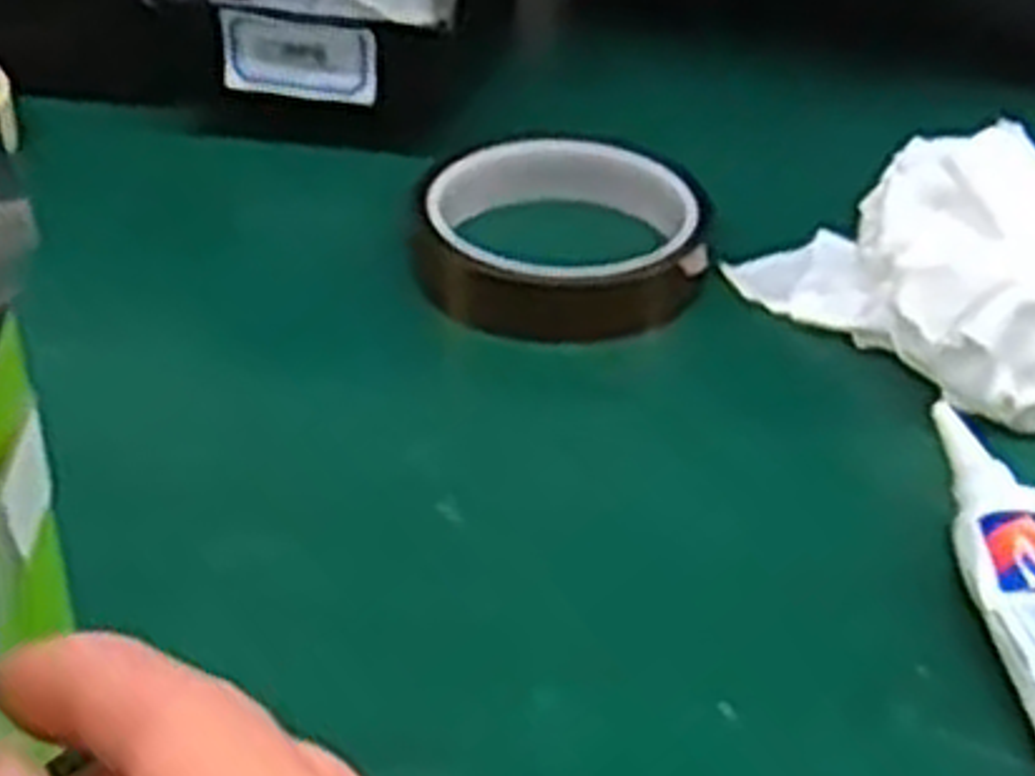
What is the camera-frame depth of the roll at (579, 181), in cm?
52.3
